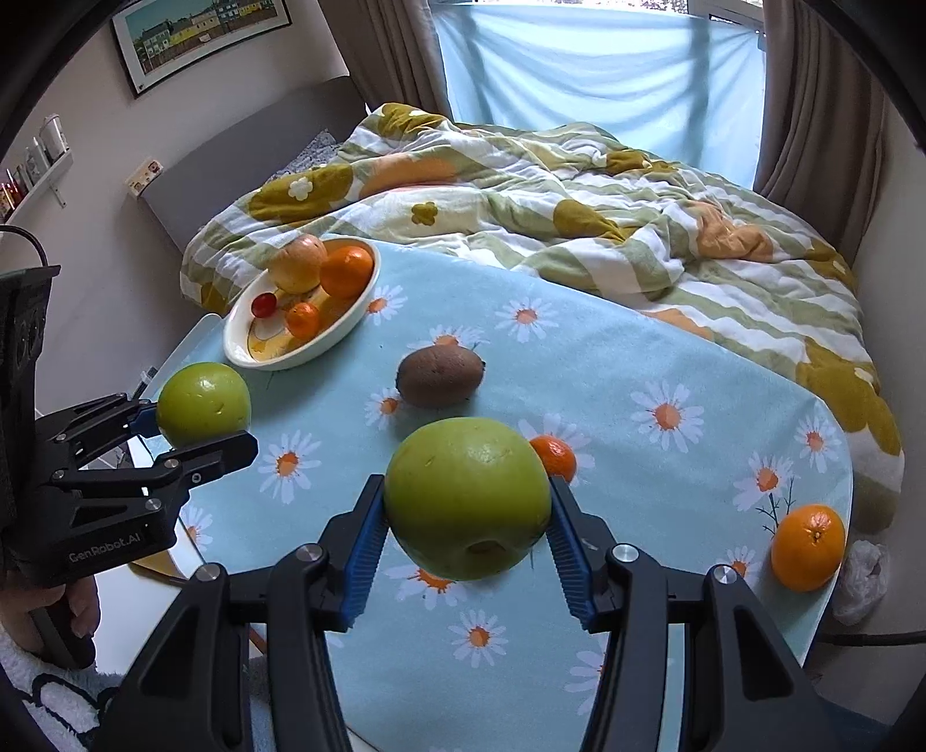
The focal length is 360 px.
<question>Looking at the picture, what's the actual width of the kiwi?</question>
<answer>Approximately 6.3cm</answer>
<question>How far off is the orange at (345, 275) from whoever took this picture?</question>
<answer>Approximately 32.5cm</answer>
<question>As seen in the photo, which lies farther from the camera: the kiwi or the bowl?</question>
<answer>The bowl</answer>
